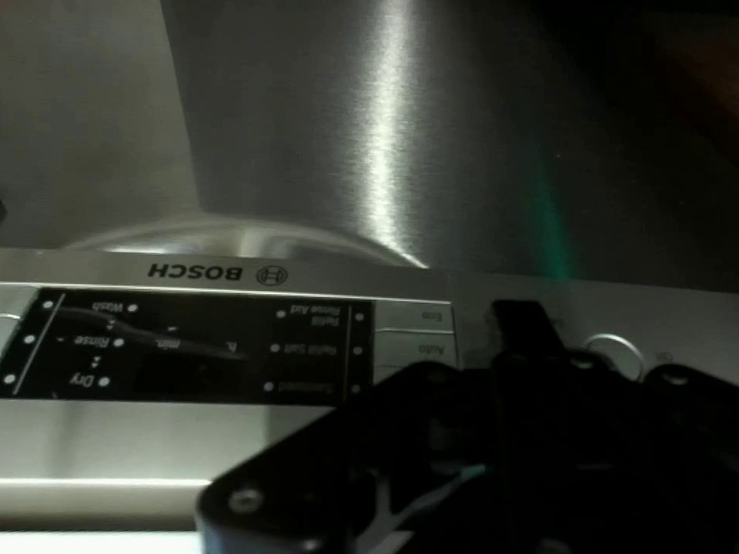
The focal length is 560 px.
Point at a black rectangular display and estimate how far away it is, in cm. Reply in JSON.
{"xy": [108, 345], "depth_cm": 19.1}
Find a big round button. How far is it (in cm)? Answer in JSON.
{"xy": [618, 345], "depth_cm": 21.4}
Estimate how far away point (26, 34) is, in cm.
43.7
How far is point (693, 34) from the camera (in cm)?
68.7
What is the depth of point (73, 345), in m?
0.19
